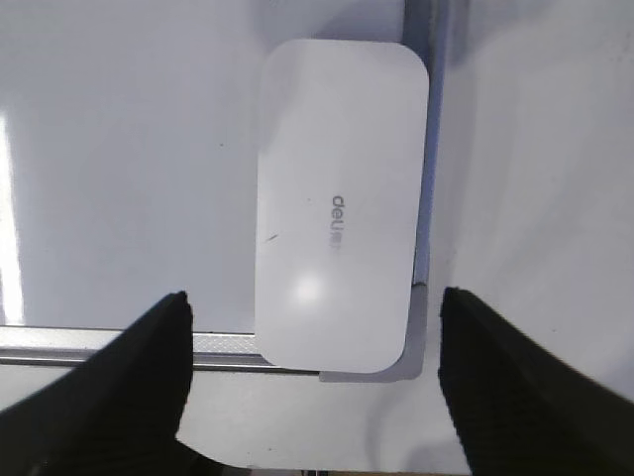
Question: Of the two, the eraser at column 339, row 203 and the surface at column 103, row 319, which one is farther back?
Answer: the surface at column 103, row 319

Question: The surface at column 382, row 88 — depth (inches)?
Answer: about 6.9 inches

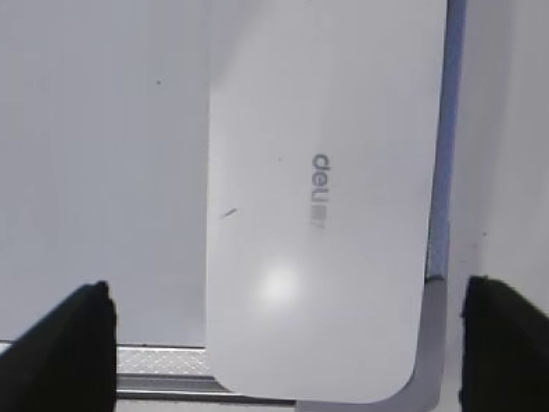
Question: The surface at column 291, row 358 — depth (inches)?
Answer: about 7.8 inches

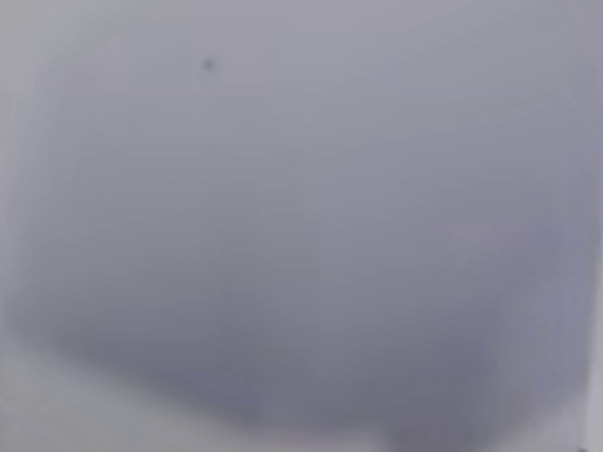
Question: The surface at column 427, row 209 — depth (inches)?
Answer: about 3.7 inches

